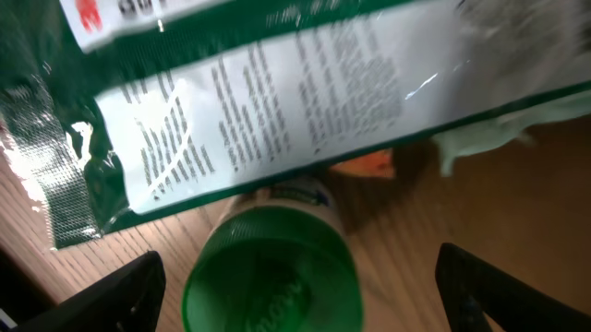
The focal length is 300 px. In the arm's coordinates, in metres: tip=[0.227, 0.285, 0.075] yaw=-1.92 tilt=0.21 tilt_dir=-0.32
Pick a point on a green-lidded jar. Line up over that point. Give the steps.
Green-lidded jar: at (271, 282)
Spot straight below the gripper: (292, 274)
Offset right in the image ≈ -0.007 m
Offset up in the image ≈ -0.001 m
Image right, in the arm's axes = (cos(yaw), sin(yaw)) = (cos(-1.92), sin(-1.92)) = (-0.342, -0.940)
Image up, in the arm's axes = (-sin(yaw), cos(yaw)) = (0.940, -0.342)
Move = offset right × image right + offset up × image up = -0.007 × (-0.342, -0.940) + (-0.001) × (0.940, -0.342) = (0.001, 0.007) m
Goal = tip + move = (0.227, 0.285) + (0.001, 0.007) = (0.228, 0.292) m
Length of the move = √(0.001² + 0.007²) = 0.007 m
Lined up already (within 0.02 m)? 0.007 < 0.02, so yes
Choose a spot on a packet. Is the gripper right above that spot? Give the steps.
Packet: at (179, 101)
Spot straight below the gripper: (292, 274)
Offset right in the image ≈ -0.044 m
Offset up in the image ≈ 0.053 m
Image right, in the arm's axes = (cos(yaw), sin(yaw)) = (cos(-1.92), sin(-1.92)) = (-0.342, -0.940)
Image up, in the arm's axes = (-sin(yaw), cos(yaw)) = (0.940, -0.342)
Move = offset right × image right + offset up × image up = -0.044 × (-0.342, -0.940) + 0.053 × (0.940, -0.342) = (0.065, 0.023) m
Goal = tip + move = (0.227, 0.285) + (0.065, 0.023) = (0.292, 0.308) m
Length of the move = √(0.065² + 0.023²) = 0.069 m
Lined up (within 0.02 m)? 0.069 ≥ 0.02, so no
